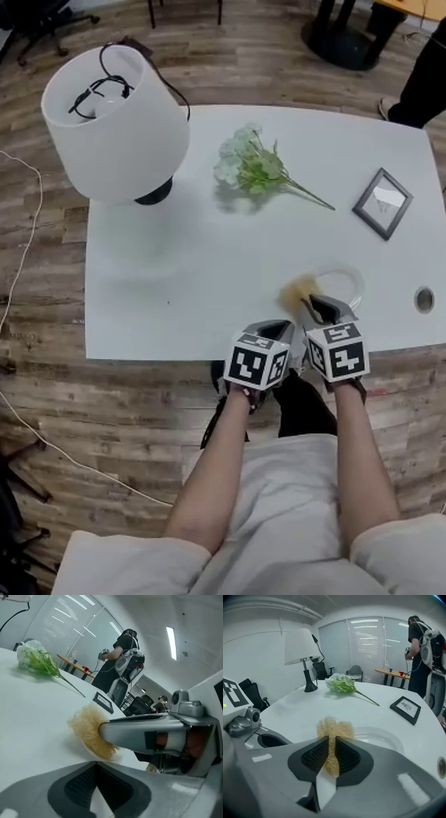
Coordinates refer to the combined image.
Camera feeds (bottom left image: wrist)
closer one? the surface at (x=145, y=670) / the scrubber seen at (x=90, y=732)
The scrubber seen at (x=90, y=732).
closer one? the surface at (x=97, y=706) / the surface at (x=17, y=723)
The surface at (x=17, y=723).
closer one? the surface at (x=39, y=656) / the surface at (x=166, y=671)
The surface at (x=39, y=656).
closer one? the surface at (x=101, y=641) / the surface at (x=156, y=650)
The surface at (x=101, y=641).
